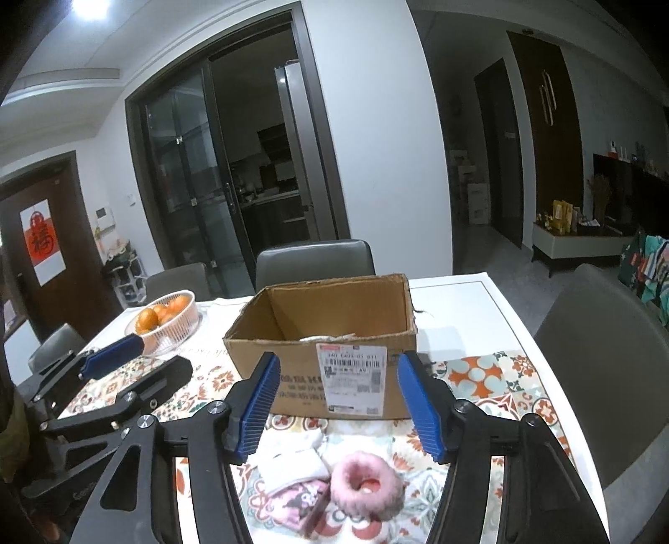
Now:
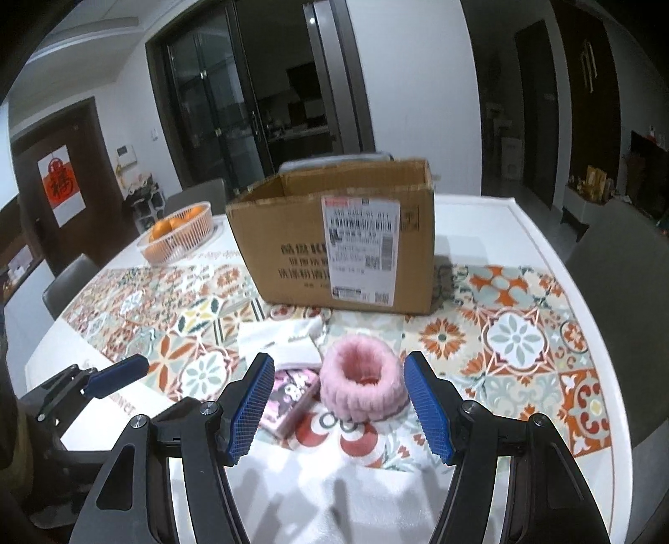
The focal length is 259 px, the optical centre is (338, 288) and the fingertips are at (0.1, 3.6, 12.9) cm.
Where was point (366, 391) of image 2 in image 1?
[370, 498]
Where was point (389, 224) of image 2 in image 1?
[378, 362]
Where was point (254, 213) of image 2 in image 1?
[251, 348]
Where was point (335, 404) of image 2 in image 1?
[346, 508]
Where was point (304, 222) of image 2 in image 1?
[300, 360]
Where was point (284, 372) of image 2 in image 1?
[299, 484]
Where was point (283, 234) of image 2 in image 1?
[281, 368]
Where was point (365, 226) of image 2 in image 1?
[356, 364]
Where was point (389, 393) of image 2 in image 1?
[388, 498]
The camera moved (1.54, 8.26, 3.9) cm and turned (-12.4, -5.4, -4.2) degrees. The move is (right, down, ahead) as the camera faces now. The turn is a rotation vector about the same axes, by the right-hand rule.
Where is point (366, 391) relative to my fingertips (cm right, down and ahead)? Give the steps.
In image 1: (370, 498)
Lens distortion: too large to triangulate
Depth by eye ~ 18.3 cm
Right of the camera ~ 2.1 cm
Down from the camera ~ 7.8 cm
From the fingertips = (right, down, depth) - fingertips = (2.1, 7.8, 18.3) - (0.1, 3.6, 12.9) = (2.0, 4.2, 5.4) cm
Would closing now pinch that exact spot? no
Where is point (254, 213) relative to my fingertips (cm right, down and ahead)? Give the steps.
In image 1: (251, 348)
Lens distortion: too large to triangulate
Depth by eye ~ 26.2 cm
Right of the camera ~ -9.2 cm
Down from the camera ~ -8.1 cm
From the fingertips = (right, down, depth) - fingertips = (-9.2, -8.1, 26.2) - (0.1, 3.6, 12.9) = (-9.3, -11.7, 13.3) cm
Would closing now pinch that exact spot? no
